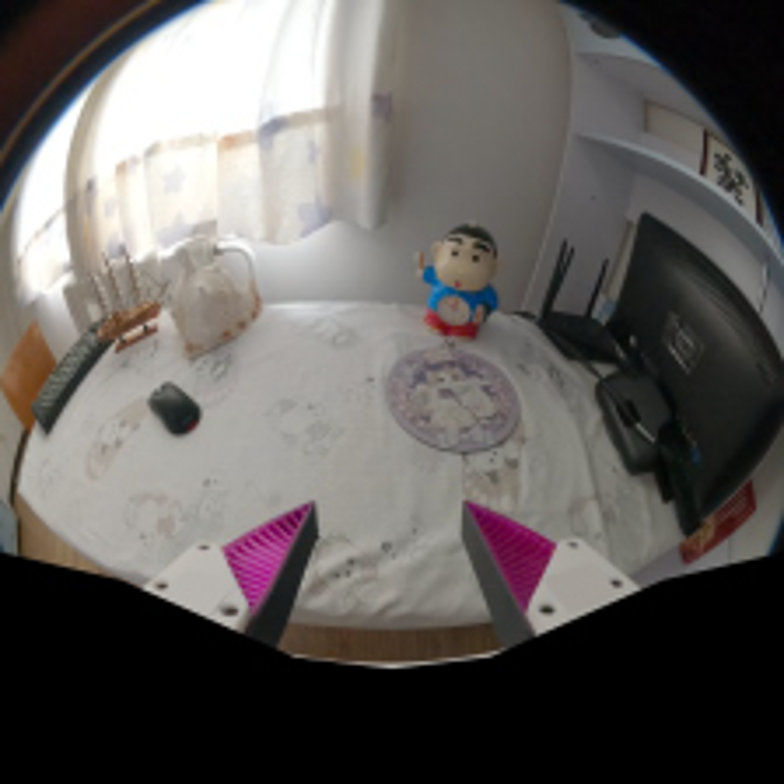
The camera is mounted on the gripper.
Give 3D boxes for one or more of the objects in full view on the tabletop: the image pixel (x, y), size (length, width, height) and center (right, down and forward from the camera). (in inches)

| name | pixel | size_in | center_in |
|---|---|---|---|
| black computer mouse | [173, 407] | [4.4, 2.3, 1.2] | [-14.0, 1.1, 15.7] |

